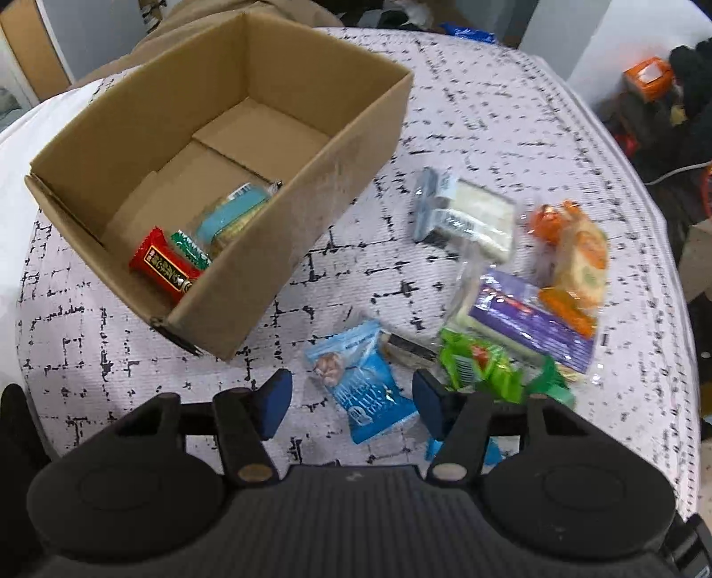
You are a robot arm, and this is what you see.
**Please identify which of pixel 604,197 and pixel 471,232 is nearest the camera. Answer in a sentence.**
That's pixel 471,232.

**Seen from the camera, which is farther off, pixel 220,284 or pixel 244,167? Answer in a sentence.**
That's pixel 244,167.

**Locate a blue packet and estimate the distance from the camera (inches).**
363,391, 6.5 inches

**How far off is the teal packet located at 234,216 from whoever took this picture? Tell me briefly.**
Depth: 7.3 inches.

**Camera-to-patterned counter located at 512,111 range? Tell me briefly.**
About 11.3 inches.

**What is the distance between the camera and the green packet located at 192,251? Tell me briefly.**
Estimated at 7.3 inches.

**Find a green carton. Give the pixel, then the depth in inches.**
I don't see the green carton anywhere in the frame.

